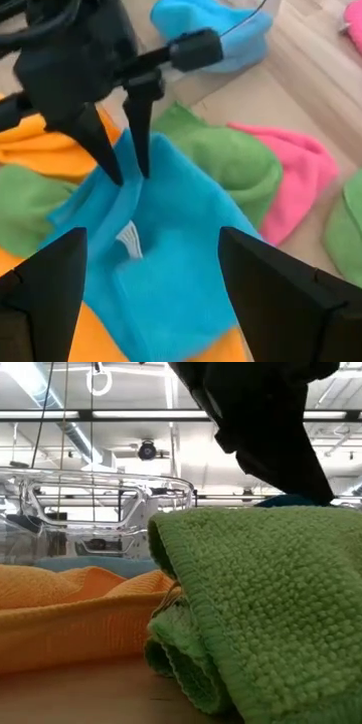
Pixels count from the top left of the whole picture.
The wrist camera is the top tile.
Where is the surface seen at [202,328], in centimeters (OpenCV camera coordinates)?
(1.6, 11.7, 26.9)

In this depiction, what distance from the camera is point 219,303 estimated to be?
0.28 m

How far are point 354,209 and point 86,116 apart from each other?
0.25 meters

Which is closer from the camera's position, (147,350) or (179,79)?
(147,350)

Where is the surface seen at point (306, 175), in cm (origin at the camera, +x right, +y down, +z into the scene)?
(11.1, -0.5, 32.5)

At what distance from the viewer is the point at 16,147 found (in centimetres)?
41.4

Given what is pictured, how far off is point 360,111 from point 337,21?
0.15 metres

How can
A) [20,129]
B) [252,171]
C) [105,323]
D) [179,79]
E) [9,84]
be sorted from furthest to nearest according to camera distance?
[9,84]
[179,79]
[20,129]
[252,171]
[105,323]

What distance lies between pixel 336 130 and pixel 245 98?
0.11 metres

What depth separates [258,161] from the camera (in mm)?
324

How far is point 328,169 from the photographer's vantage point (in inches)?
12.98

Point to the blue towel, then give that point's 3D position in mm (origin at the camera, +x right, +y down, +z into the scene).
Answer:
(159, 242), at (-20, 55, 296)

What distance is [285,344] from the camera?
0.248 ft

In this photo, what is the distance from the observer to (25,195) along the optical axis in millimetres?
333

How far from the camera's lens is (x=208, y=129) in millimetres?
360

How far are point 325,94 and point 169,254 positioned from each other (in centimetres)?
26.7

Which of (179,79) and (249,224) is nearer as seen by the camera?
(249,224)

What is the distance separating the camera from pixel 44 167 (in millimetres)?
392
